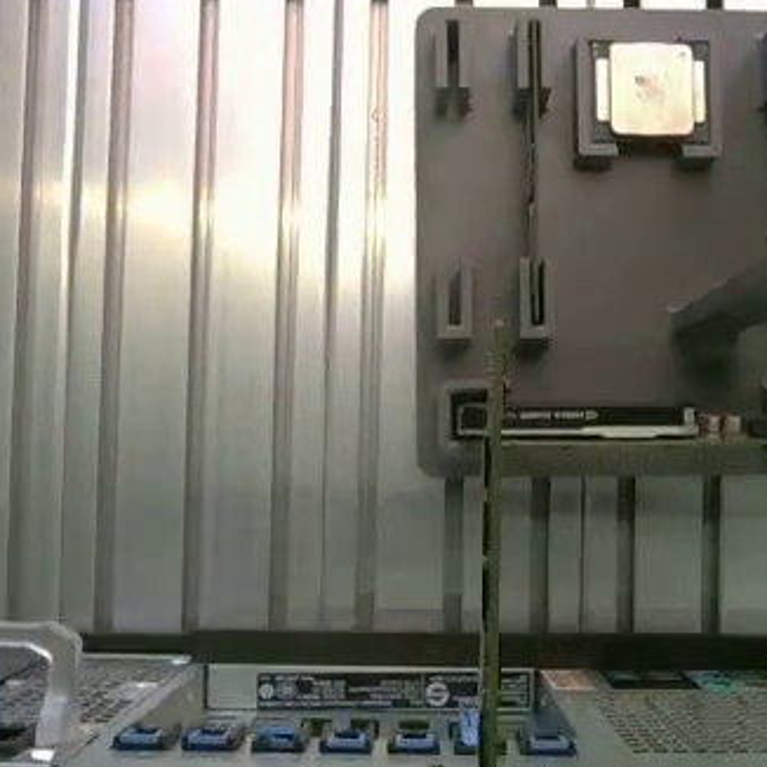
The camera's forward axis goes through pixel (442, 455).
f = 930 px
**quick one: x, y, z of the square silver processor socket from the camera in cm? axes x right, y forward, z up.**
(9.3, 41.5, 16.6)

